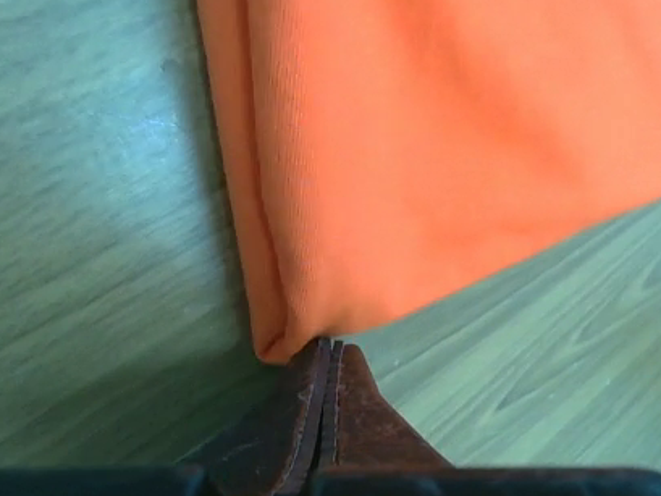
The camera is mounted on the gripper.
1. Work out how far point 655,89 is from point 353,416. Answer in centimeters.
Straight line: 15.4 cm.
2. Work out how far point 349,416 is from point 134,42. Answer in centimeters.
Straight line: 6.8 cm.
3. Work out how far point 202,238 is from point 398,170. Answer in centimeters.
Straight line: 4.4 cm.
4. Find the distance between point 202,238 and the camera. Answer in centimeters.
Its depth is about 12.3 cm.
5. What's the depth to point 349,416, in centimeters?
Estimated at 9.4 cm.
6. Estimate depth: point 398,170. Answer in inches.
5.4 in from the camera.
